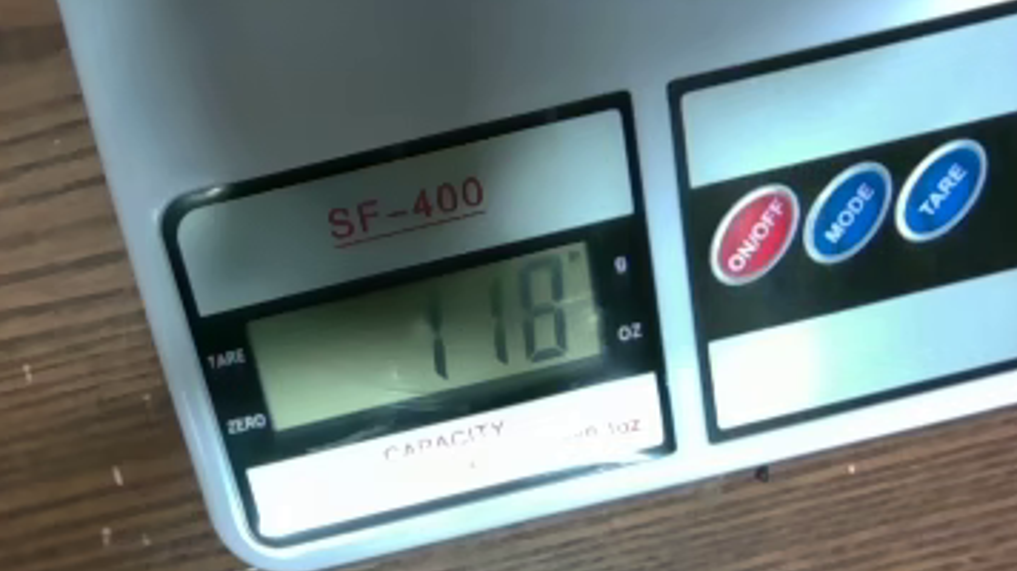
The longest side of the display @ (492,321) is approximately 2.0 inches.
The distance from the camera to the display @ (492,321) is 5.5 inches.
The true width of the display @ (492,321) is 0.7 inches.
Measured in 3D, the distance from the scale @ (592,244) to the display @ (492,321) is 0.7 inches.
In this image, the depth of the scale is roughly 5.4 inches.
